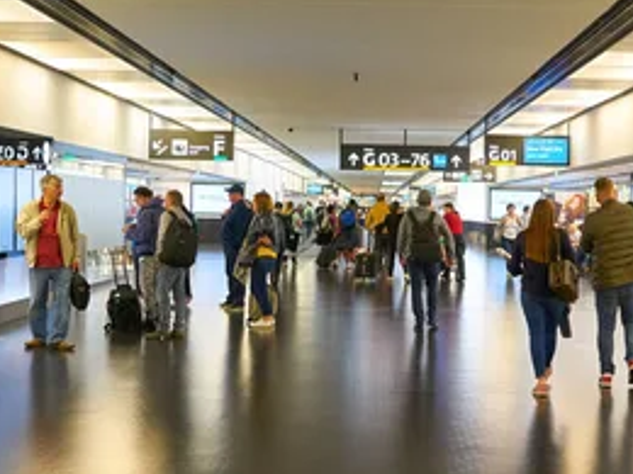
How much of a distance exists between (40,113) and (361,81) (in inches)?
194

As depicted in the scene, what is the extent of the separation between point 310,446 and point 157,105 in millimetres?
16077

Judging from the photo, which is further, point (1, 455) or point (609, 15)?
point (609, 15)

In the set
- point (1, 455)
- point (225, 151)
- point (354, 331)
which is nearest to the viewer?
point (1, 455)

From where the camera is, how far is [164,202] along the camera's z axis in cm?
1232

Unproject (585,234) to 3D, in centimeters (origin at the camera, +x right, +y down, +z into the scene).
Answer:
(230, -2, 818)

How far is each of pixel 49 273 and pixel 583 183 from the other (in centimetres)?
2234

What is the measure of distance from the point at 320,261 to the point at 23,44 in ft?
44.0

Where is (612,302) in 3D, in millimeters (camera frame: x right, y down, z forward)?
(2545, 565, 8236)

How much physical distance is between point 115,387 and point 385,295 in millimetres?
9964

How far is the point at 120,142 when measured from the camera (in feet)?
65.6

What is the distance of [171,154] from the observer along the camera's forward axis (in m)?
21.7

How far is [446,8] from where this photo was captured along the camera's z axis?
974 cm

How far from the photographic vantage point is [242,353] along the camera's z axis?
1046 cm

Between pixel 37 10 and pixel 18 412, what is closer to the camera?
pixel 18 412

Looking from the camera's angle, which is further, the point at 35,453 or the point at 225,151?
the point at 225,151

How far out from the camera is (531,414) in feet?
24.1

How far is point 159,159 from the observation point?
2189 centimetres

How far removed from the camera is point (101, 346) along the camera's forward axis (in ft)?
36.1

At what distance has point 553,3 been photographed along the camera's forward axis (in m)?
9.41

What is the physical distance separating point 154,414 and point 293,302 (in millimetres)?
8985

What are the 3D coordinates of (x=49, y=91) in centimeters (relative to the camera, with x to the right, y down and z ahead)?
(-415, -229, 1555)

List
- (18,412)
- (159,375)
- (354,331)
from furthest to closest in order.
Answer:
1. (354,331)
2. (159,375)
3. (18,412)
